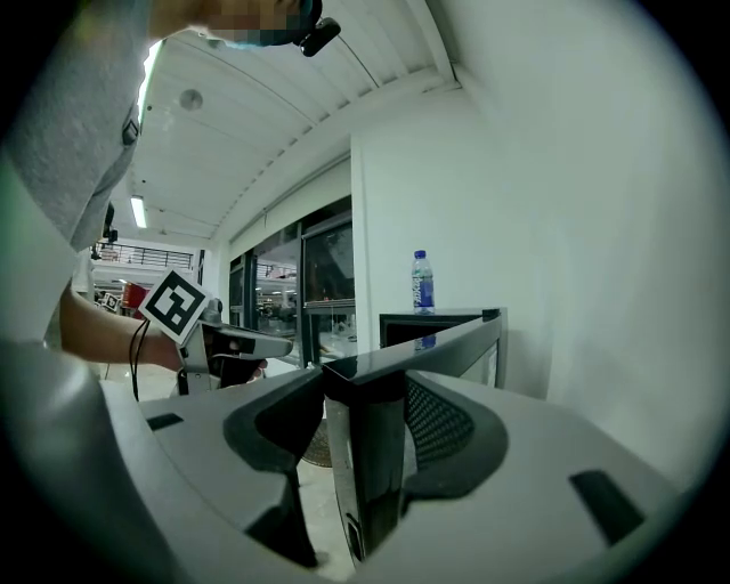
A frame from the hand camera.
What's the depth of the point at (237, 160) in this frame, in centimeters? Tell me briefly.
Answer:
The range from the camera to the point at (237, 160) is 164.4 cm.
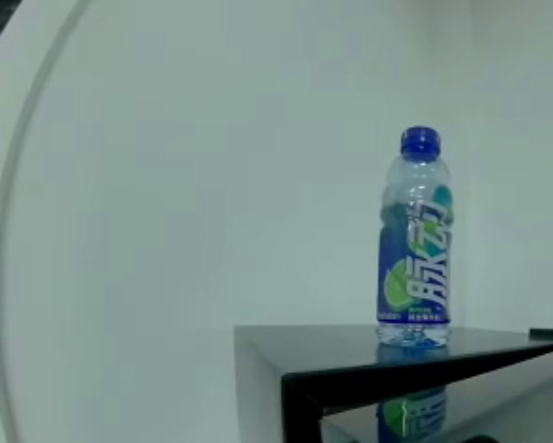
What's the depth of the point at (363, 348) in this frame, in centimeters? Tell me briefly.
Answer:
The range from the camera to the point at (363, 348) is 18.7 cm.
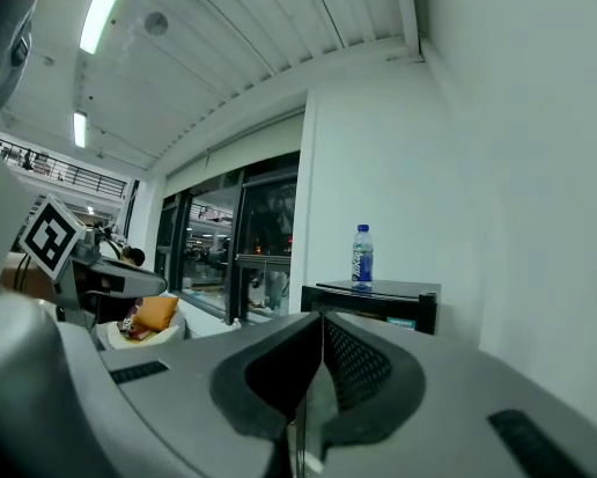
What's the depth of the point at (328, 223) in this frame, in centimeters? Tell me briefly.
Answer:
The range from the camera to the point at (328, 223) is 100.1 cm.
